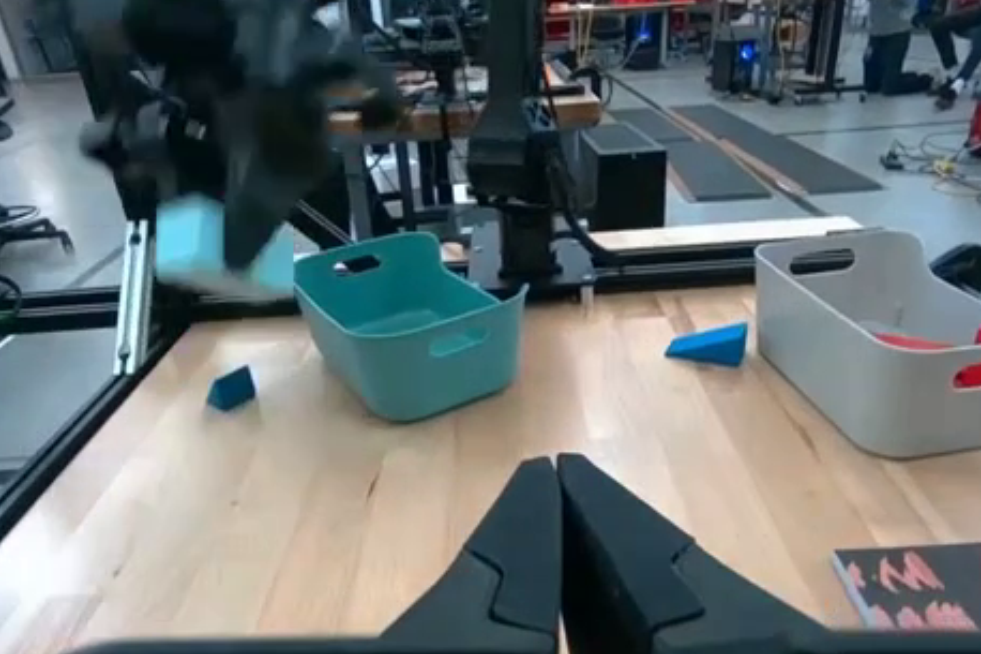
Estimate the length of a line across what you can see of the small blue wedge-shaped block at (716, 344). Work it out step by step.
Real size ≈ 5.7 cm
Endpoints: (671, 344), (744, 344)
Size in pixels = 744 - 671 = 73 px
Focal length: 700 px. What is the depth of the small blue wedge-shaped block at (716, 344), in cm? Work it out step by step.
Depth = focal length * real size / size in pixels = 700 * 5.7 / 73 = 54.7 cm
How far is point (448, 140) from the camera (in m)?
1.79
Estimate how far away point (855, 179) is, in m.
3.65
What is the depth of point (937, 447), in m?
0.43
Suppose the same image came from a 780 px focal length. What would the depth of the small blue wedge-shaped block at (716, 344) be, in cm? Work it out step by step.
Depth = focal length * real size / size in pixels = 780 * 5.7 / 73 = 60.9 cm
